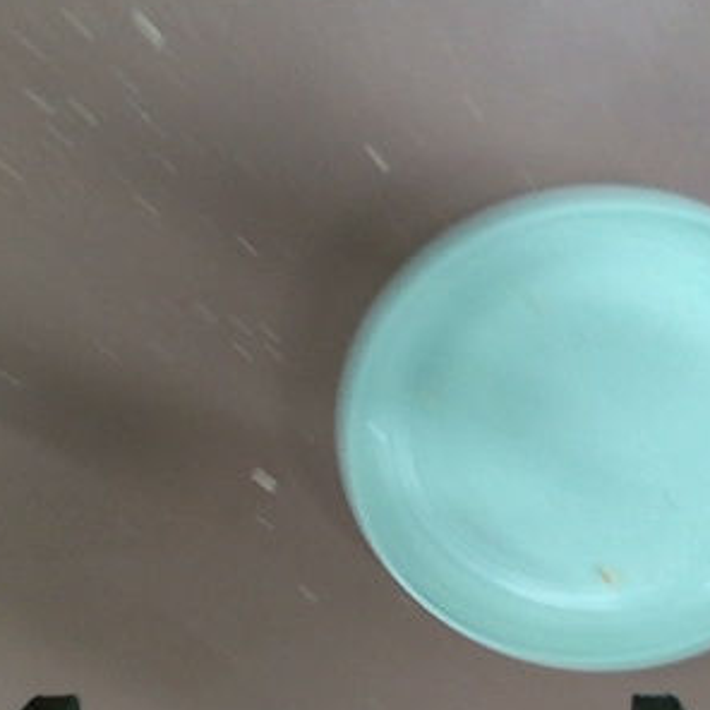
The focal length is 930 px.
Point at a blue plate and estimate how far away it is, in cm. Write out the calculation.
Location: (598, 418)
Edge pixels: (600, 188), (600, 668)
Apparent span = 668 - 188 = 480 px
Real span ≈ 20.4 cm
Distance from the camera = focal length * real span / apparent span = 930 * 20.4 / 480 = 39.5 cm
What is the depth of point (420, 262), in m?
0.366
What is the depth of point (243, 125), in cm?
35.6
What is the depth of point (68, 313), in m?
0.388
